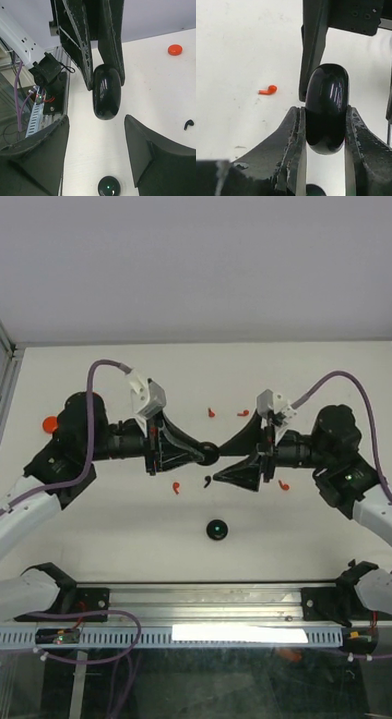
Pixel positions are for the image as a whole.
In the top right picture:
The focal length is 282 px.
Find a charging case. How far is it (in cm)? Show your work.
Position in the image: (327, 109)
Edges: (323, 154), (329, 64)
Size in the image = √((329 − 323)² + (154 − 64)²) = 90 px
Actual size ≈ 4.6 cm
Depth = focal length × actual size ÷ size in the image = 282 × 4.6 ÷ 90 = 14.4 cm
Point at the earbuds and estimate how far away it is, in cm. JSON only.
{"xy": [269, 90], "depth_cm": 49.2}
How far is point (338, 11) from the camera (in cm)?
21.7
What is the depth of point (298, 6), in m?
0.65
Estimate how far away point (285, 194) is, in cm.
6.7
